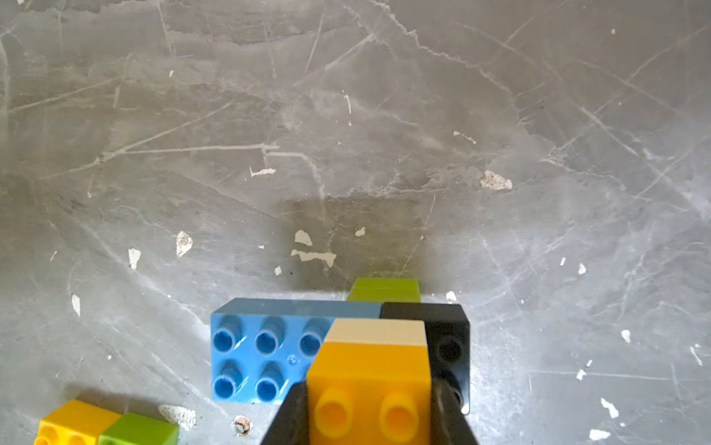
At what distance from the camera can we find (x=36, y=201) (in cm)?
18.3

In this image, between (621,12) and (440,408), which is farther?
(621,12)

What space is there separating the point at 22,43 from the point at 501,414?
0.291 m

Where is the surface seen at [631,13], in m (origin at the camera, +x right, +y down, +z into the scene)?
(0.124, -0.088, 0.149)

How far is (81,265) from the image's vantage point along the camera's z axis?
18.4 cm

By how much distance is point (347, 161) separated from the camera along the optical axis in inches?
6.58

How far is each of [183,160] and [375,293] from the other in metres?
0.112

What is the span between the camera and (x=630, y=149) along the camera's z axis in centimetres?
15.6

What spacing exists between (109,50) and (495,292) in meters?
0.218

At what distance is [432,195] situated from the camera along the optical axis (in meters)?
0.165

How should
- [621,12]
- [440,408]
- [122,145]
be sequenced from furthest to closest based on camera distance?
[122,145] > [621,12] > [440,408]

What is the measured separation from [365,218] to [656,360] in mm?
149

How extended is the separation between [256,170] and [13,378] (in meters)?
0.166

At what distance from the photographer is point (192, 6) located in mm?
166

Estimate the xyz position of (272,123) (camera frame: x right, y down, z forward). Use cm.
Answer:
(-3.9, -4.5, 16.8)

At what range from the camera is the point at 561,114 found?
0.514ft

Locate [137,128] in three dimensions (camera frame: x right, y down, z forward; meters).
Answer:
(-0.108, -0.044, 0.174)

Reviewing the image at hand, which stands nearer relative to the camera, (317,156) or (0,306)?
(317,156)

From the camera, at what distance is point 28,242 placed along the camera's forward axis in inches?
7.30

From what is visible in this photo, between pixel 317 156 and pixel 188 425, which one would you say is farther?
pixel 188 425

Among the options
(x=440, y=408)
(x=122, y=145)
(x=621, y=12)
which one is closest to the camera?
(x=440, y=408)

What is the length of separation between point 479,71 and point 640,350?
14.3cm

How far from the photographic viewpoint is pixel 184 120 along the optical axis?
0.172 meters
